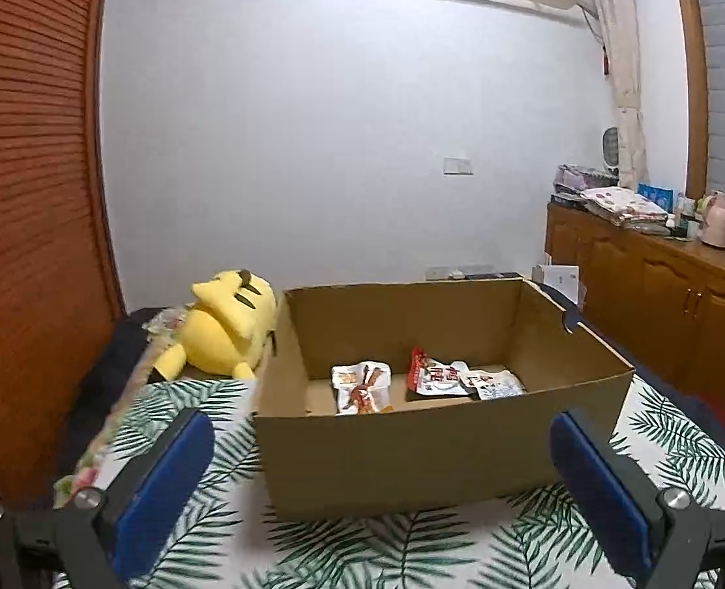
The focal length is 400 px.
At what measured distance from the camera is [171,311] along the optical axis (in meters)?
1.300

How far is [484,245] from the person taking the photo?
2276 mm

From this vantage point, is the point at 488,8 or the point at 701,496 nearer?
the point at 701,496

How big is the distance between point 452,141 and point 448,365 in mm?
1808

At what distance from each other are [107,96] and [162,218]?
79.2 cm

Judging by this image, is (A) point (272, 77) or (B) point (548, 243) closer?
(A) point (272, 77)

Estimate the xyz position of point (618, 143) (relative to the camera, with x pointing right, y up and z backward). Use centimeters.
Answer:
(139.0, 83.9, -175.8)

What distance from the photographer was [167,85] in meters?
1.715

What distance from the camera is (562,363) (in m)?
0.395

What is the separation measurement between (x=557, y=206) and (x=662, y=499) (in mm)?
2394

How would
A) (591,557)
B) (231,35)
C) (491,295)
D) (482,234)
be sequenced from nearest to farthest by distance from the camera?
(591,557) → (491,295) → (231,35) → (482,234)

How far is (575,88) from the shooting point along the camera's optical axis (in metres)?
1.972

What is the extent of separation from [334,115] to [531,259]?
57.60 inches

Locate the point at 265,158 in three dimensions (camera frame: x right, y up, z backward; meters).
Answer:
(-0.505, 0.697, -1.936)

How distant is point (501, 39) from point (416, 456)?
7.653ft

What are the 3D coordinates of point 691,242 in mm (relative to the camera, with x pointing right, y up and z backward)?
(1451, 237, -1324)

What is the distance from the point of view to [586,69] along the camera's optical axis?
193.1 cm

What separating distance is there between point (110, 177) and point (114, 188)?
2.69 inches

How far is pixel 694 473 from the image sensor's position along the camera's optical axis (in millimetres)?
287

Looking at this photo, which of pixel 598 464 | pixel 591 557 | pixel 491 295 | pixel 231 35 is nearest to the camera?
pixel 598 464

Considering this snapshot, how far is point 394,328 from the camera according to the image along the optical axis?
1.644 ft

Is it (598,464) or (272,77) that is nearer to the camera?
(598,464)

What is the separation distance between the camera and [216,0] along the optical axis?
1584 mm
